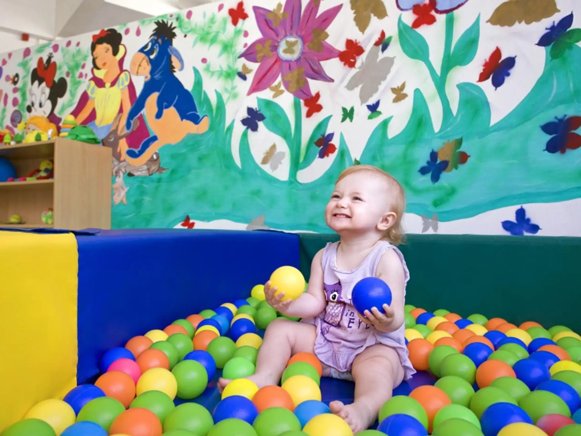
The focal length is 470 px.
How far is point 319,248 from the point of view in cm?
203

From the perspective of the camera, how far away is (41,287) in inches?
35.3

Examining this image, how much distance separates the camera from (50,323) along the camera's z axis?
3.03 ft

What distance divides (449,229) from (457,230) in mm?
34

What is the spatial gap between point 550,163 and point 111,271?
171 centimetres

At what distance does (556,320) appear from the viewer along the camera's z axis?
63.3 inches

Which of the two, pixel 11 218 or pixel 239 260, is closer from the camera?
pixel 239 260

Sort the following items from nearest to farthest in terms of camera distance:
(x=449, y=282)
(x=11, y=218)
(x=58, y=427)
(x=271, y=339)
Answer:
1. (x=58, y=427)
2. (x=271, y=339)
3. (x=449, y=282)
4. (x=11, y=218)

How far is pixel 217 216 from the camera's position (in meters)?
2.76

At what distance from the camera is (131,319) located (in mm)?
1266

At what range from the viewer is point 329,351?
47.9 inches

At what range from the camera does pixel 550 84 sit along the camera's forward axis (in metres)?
1.93

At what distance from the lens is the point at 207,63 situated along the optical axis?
2805 mm

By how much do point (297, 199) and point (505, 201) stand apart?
993mm

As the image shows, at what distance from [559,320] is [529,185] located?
0.60 metres

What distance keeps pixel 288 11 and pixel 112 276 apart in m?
1.94

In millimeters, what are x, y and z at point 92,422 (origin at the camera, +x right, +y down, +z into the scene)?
(-346, 356, 809)

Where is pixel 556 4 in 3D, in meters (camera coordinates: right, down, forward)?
(1.06, -0.85, 1.92)

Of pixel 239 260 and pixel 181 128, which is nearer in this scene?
pixel 239 260

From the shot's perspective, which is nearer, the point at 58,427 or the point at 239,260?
the point at 58,427

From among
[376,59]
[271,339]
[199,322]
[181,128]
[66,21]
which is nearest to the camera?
[271,339]

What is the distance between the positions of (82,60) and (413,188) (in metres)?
2.52

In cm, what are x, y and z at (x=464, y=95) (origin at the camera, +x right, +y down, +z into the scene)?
(76, -53, 210)
